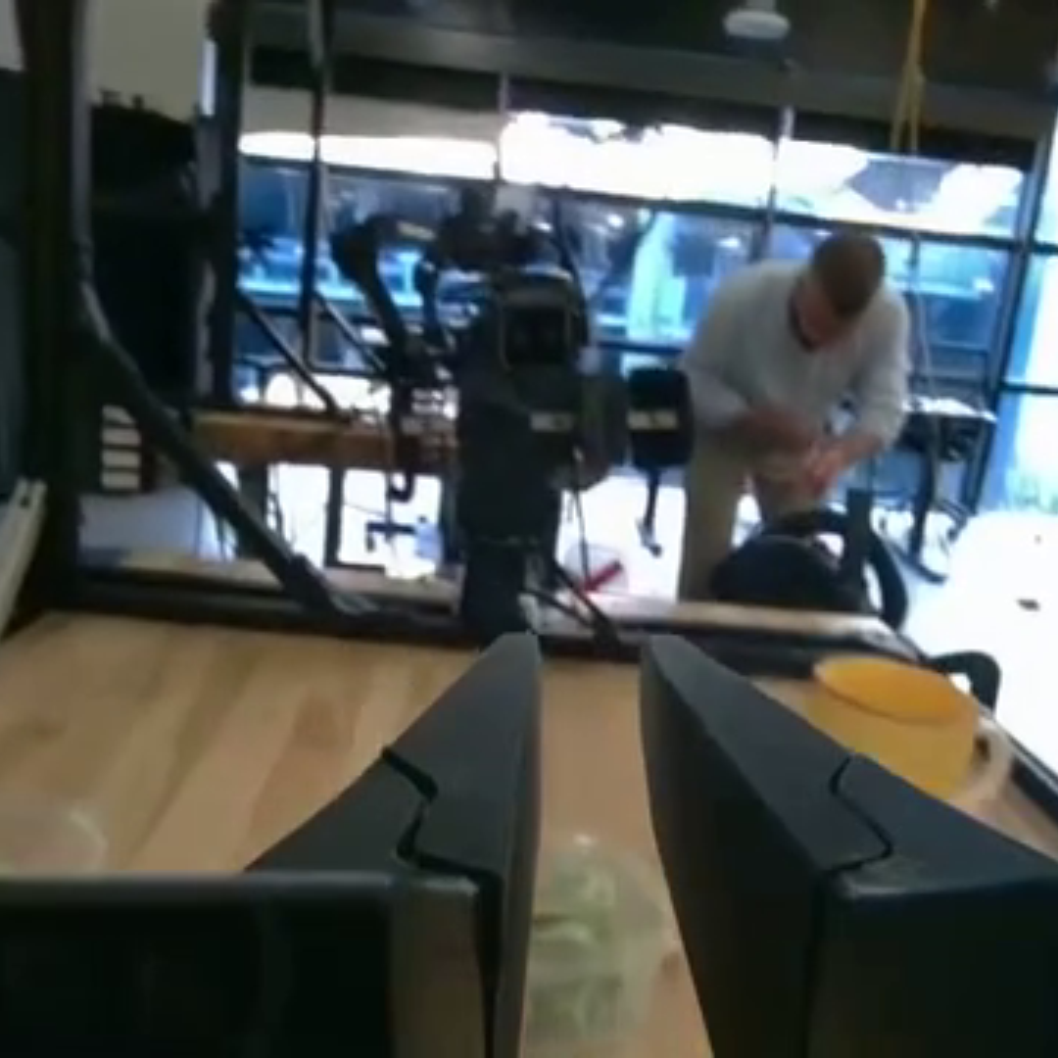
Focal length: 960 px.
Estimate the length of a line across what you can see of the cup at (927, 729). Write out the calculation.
Real size ≈ 12.7 cm
Edge pixels: (819, 667), (1010, 777)
Size in pixels = √((1010 - 819)² + (777 - 667)²) = 220 px
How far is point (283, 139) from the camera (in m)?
3.96
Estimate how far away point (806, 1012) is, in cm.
6.3
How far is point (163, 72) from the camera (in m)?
3.79
